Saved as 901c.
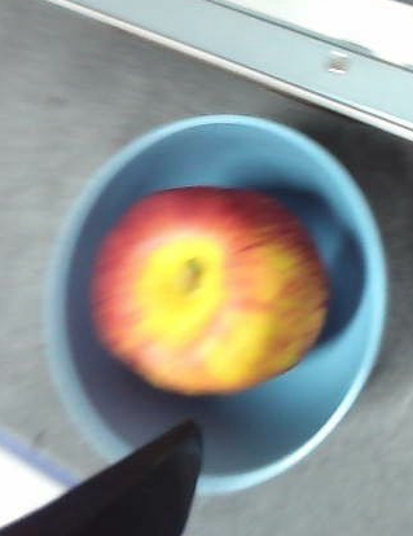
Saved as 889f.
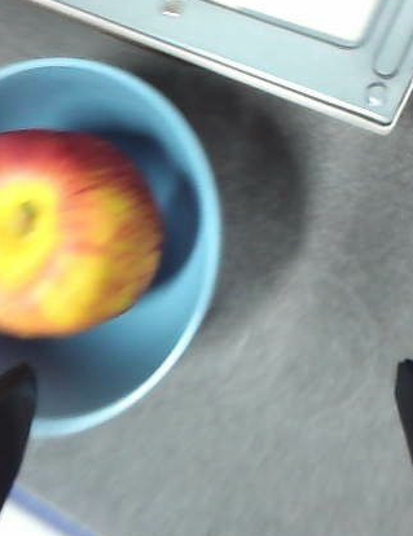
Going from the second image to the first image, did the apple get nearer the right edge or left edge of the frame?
Right edge
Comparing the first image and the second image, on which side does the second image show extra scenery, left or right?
Right
